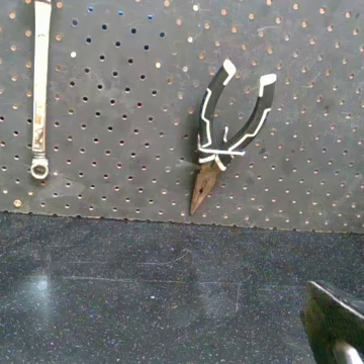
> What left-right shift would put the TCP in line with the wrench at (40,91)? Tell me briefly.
It's 10.4 centimeters to the left.
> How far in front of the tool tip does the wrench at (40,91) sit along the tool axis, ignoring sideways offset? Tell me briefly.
Still 22.8 centimeters.
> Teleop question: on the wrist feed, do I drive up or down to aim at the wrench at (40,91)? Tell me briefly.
Go up.
